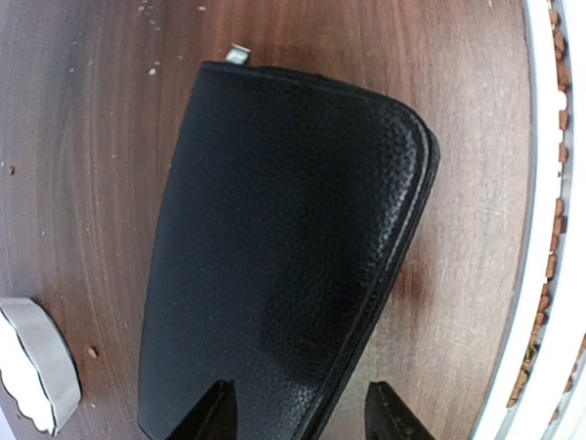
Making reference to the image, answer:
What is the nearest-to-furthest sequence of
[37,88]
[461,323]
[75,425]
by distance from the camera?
[461,323] → [37,88] → [75,425]

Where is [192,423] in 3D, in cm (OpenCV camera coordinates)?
(-2.4, 4.9, 6.7)

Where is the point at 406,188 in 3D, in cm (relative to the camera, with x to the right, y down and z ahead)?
(3.1, -0.9, 8.6)

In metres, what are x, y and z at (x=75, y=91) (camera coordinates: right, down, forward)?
(-0.154, -0.092, 0.187)

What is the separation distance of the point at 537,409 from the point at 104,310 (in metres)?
0.269

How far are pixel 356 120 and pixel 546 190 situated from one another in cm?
8.7

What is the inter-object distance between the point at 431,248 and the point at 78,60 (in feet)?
0.827

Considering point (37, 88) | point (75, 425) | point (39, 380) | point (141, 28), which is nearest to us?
point (141, 28)

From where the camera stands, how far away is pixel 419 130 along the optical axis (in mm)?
85

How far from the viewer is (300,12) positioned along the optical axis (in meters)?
0.130

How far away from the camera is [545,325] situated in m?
0.111

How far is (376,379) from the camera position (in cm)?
13.9

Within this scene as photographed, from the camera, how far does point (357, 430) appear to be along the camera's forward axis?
14.6cm

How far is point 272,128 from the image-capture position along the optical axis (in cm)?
10.4

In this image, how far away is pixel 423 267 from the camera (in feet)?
0.417

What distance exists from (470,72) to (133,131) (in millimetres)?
173

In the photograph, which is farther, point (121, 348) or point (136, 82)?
point (121, 348)

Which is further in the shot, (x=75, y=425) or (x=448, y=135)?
(x=75, y=425)

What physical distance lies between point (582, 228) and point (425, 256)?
2.87 inches

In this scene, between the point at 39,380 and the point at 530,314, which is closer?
the point at 530,314

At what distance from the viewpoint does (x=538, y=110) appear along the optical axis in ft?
0.337

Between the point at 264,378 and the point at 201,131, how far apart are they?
96 mm

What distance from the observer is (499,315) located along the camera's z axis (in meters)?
0.118
